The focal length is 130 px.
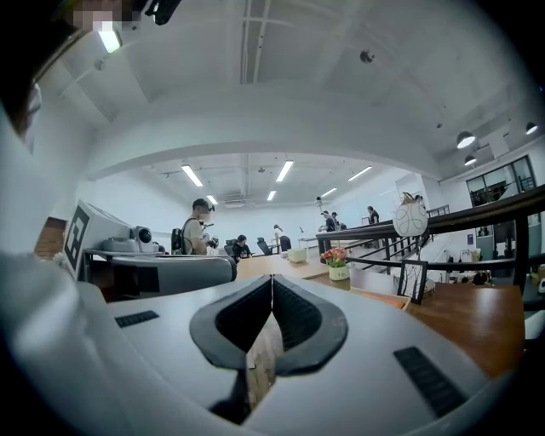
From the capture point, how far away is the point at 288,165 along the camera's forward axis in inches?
130.39

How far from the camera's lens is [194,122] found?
130.8 cm

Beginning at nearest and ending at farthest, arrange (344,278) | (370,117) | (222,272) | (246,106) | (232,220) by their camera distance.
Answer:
(222,272) < (344,278) < (246,106) < (370,117) < (232,220)

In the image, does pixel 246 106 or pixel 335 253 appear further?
pixel 246 106

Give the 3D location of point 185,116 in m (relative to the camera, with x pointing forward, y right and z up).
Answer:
(1.284, -1.173, 1.312)

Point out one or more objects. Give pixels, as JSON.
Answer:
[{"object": "holder", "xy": [380, 298]}]

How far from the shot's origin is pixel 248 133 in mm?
1439

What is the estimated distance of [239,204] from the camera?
4889mm

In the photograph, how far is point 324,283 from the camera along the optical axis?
677 millimetres

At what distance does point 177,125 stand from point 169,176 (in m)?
2.72

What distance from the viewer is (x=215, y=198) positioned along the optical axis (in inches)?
189.57

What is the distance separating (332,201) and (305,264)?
15.383 ft

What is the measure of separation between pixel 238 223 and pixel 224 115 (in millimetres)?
3849

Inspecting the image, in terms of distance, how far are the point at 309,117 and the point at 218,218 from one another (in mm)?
4408

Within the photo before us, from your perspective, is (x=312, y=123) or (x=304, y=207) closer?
(x=312, y=123)

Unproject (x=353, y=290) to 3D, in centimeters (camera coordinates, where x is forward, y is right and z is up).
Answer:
(39.8, 30.7, -29.2)

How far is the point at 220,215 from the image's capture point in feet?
15.71

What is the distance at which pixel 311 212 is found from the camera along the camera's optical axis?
5094 millimetres
